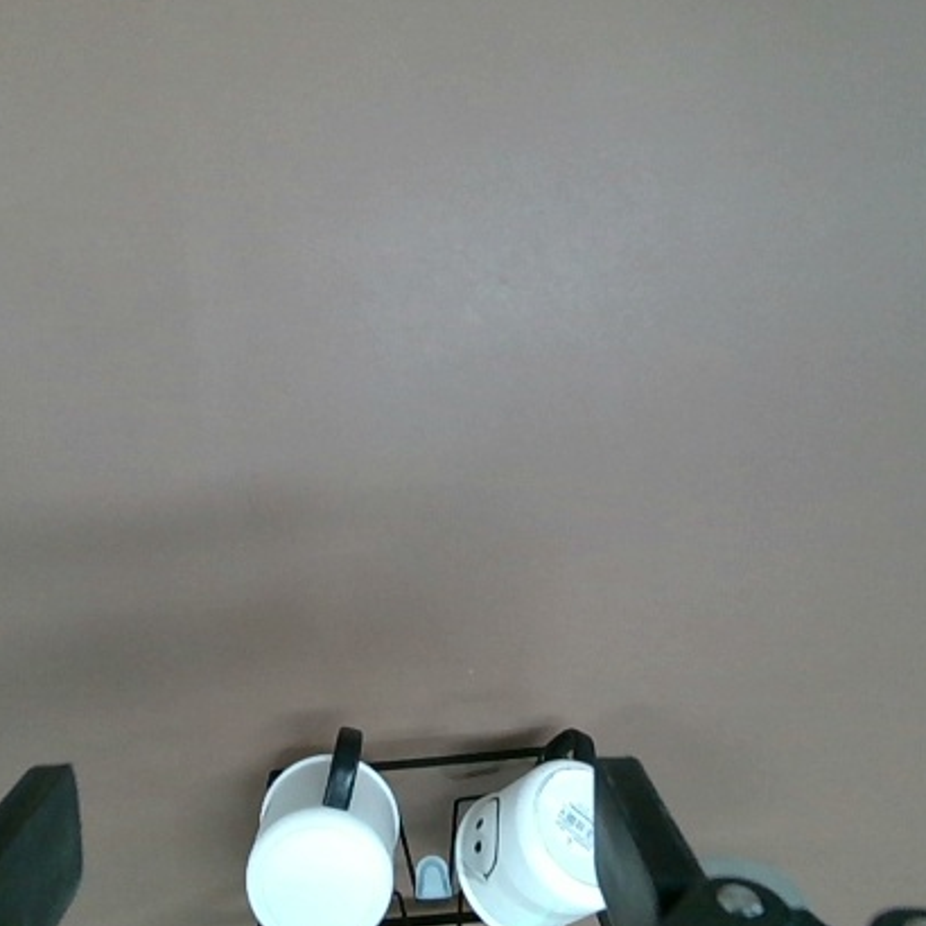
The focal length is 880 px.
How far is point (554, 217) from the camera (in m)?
0.613
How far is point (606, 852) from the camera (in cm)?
14.0
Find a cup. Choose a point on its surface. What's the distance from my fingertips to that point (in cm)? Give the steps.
Where the fingertips would meet: pixel (338, 775), depth ~ 16.4 cm
Cup: pixel (324, 854), depth ~ 50.7 cm
Forward = object depth - fingertip depth = 50.7 - 16.4 = 34.3 cm
Right of the fingertips ~ -3.1 cm
Down from the fingertips ~ 17.2 cm
Straight-line distance = sqrt(forward**2 + right**2 + down**2) = sqrt(34.3**2 + (-3.1)**2 + 17.2**2) = 38.5 cm
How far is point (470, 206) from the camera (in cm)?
61.2
